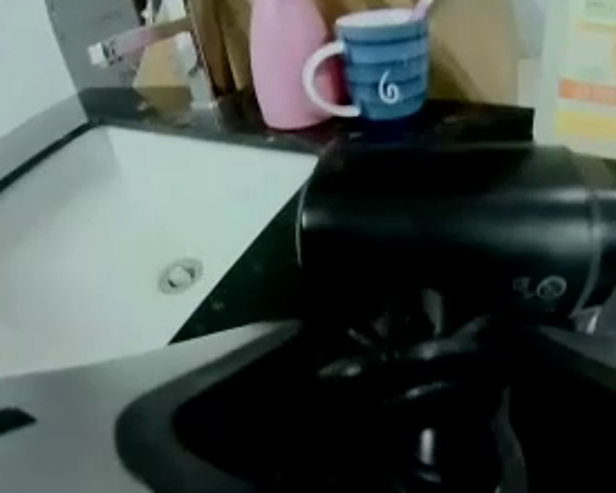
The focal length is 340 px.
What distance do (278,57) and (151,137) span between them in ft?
0.752

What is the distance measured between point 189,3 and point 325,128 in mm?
219

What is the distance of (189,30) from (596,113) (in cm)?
40.6

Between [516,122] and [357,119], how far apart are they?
0.141 m

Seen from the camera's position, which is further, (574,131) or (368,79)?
(368,79)

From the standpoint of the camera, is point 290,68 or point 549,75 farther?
point 290,68

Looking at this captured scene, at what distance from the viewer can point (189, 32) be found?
335 mm

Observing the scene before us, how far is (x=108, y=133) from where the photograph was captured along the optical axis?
1.578ft

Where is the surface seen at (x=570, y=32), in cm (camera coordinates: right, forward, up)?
(15.8, 13.8, 12.9)

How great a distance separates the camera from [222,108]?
388mm

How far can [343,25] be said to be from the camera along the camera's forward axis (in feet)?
0.705

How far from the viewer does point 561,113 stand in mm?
176

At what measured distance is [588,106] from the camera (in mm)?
161

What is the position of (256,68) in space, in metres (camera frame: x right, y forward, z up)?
(-0.053, 0.285, 0.157)

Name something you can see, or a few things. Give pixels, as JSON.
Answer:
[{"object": "black hair dryer", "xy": [464, 231]}]

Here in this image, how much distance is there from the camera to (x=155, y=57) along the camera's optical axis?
494 mm

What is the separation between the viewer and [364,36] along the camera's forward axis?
209 millimetres

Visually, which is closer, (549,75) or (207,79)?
(549,75)
